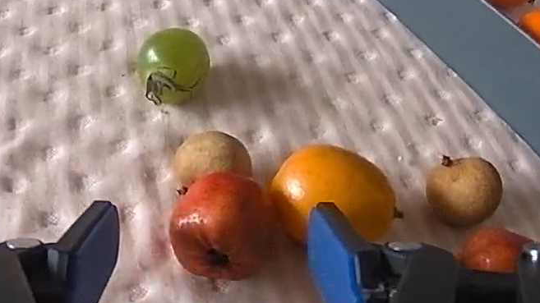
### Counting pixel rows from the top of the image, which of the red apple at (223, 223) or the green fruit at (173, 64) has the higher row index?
The red apple

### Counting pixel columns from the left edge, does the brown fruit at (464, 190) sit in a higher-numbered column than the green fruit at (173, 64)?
Yes

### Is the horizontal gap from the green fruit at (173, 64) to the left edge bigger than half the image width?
No

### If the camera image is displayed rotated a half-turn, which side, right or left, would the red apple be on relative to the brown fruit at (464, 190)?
Right

